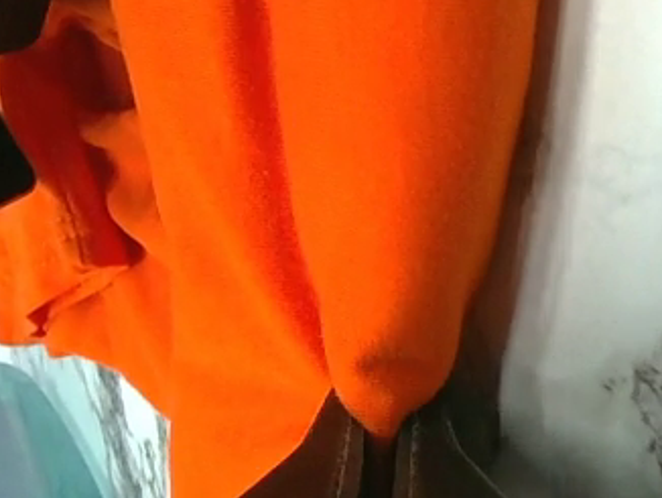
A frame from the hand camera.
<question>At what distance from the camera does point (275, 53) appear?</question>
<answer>5.2 inches.</answer>
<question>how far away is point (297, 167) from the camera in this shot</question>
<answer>5.1 inches.</answer>
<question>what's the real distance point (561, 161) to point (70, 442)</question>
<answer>15.5 inches.</answer>
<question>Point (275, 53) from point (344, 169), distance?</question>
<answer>1.0 inches.</answer>
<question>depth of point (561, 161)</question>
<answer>4.4 inches.</answer>
